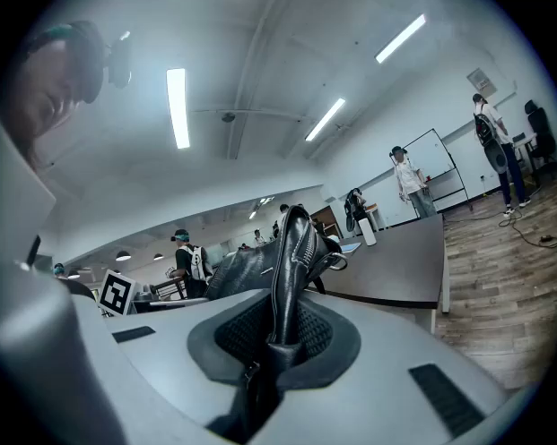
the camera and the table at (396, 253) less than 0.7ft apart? No
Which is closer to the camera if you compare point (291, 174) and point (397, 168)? point (397, 168)
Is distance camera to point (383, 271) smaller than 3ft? Yes
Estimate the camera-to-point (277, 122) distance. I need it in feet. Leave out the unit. 9.3
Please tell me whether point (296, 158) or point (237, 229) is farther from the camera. point (237, 229)
